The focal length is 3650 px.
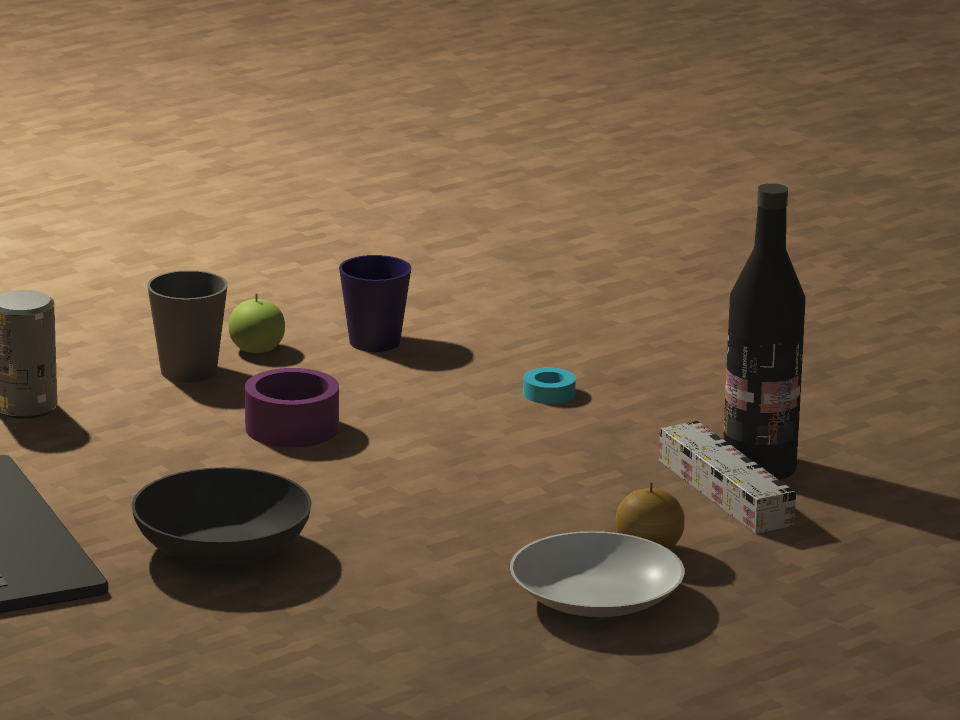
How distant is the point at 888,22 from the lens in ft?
16.937

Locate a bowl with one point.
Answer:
(597, 573)

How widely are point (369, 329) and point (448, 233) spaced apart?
389 millimetres

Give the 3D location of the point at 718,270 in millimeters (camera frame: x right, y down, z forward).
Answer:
(277, -104, 4244)

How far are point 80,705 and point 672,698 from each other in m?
0.525

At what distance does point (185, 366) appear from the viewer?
3.899 meters

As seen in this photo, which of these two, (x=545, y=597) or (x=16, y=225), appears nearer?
(x=545, y=597)

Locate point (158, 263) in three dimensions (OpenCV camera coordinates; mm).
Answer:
(-373, -112, 4237)

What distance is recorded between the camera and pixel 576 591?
3443 mm

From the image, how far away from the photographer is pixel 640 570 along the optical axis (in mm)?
3473

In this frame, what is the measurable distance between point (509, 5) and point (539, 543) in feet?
6.096

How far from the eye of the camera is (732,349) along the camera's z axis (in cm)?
366.2

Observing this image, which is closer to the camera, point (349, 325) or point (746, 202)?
point (349, 325)

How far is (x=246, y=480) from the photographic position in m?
3.586

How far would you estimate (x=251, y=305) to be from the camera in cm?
396.6

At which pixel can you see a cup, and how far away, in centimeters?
(375, 300), 396.4 centimeters

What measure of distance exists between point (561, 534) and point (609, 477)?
212mm

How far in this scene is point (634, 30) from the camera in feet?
16.760

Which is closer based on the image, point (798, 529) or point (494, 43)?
point (798, 529)
